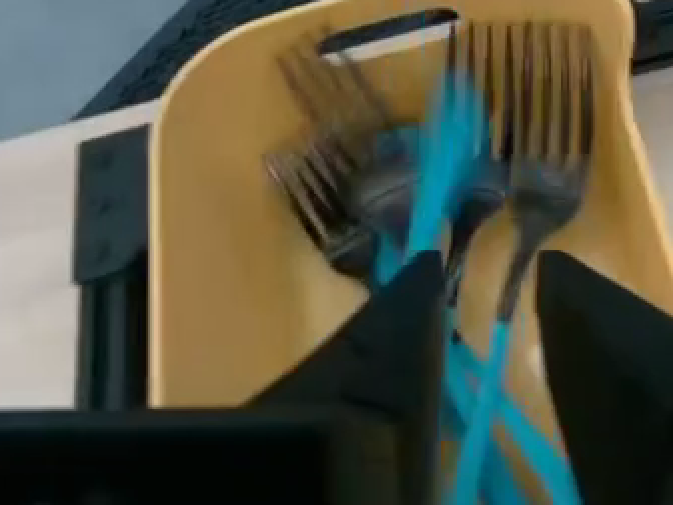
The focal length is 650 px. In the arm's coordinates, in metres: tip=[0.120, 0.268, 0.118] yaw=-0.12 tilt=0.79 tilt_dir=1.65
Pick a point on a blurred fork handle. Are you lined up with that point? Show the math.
Blurred fork handle: pixel (430, 230)
Where the gripper would land, going straight down: (534, 369)
Offset right in the picture ≈ -0.030 m
Offset up in the picture ≈ 0.043 m
Picture right, in the arm's axes = (cos(yaw), sin(yaw)) = (cos(-0.12), sin(-0.12)) = (0.993, -0.120)
Picture up, in the arm's axes = (-sin(yaw), cos(yaw)) = (0.120, 0.993)
Move = offset right · picture right + offset up · picture up = -0.030 · (0.993, -0.120) + 0.043 · (0.120, 0.993) = (-0.025, 0.046) m
New position = tip + move = (0.120, 0.268) + (-0.025, 0.046) = (0.095, 0.314) m
Length of the move = √((-0.025)² + 0.046²) = 0.052 m
Lined up (within 0.02 m)? 0.052 ≥ 0.02, so no
